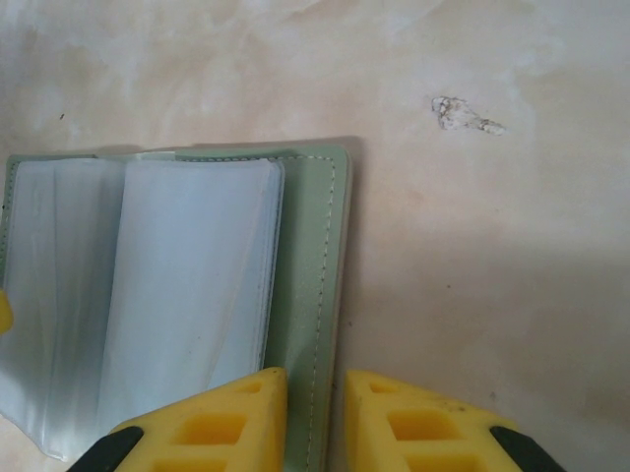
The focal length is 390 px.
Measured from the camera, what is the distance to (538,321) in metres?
0.07

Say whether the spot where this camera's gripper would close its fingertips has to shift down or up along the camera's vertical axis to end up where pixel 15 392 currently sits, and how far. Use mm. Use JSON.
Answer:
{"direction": "down", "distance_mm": 19}

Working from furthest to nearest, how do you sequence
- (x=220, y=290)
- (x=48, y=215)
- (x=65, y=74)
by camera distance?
(x=65, y=74) → (x=48, y=215) → (x=220, y=290)

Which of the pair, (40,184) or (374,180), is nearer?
(374,180)

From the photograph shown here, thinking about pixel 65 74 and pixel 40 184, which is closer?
pixel 40 184

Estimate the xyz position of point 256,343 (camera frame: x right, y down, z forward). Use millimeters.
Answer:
(-14, 24, 91)

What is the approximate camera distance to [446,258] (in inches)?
3.32

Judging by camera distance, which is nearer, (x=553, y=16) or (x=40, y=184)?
(x=553, y=16)

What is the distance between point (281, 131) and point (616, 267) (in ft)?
0.27

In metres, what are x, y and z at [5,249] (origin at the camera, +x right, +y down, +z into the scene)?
(-0.118, 0.003, 0.146)

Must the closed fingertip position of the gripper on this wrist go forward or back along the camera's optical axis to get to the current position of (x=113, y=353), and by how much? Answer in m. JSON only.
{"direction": "forward", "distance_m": 0.019}

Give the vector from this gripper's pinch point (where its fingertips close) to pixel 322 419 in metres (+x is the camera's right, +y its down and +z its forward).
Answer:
(0.001, 0.007, -0.001)

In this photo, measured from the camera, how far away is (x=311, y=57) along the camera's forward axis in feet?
0.34

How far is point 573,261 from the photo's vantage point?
73 millimetres

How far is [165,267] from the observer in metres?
0.10

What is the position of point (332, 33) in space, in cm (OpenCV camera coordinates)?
(0.4, -5.4, 10.1)

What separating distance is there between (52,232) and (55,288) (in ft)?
0.06

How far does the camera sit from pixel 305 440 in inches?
3.67

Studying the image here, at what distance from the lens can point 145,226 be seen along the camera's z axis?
0.11 meters

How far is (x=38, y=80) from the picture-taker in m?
0.17

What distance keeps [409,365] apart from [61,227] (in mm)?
119

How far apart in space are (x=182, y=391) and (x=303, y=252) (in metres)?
0.05

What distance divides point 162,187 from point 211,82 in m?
0.04

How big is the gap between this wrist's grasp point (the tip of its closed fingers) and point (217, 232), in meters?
0.04

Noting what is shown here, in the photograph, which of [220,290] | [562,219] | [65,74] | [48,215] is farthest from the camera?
[65,74]

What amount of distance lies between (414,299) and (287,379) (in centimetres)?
3.5

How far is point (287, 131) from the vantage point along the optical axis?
0.10 meters
